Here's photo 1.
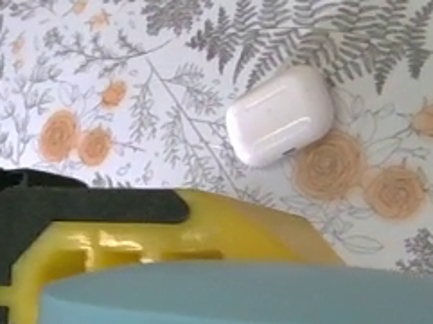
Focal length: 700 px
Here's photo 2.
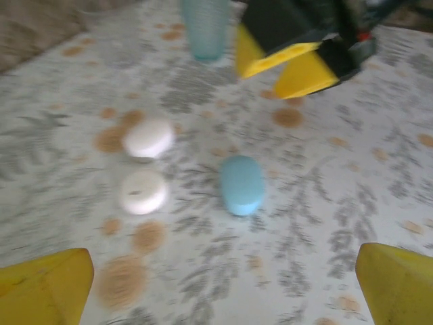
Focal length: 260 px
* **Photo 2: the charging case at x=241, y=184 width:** 41 millimeters
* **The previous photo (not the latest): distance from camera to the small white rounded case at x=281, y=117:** 379 millimeters
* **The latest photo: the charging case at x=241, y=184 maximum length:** 61 millimeters
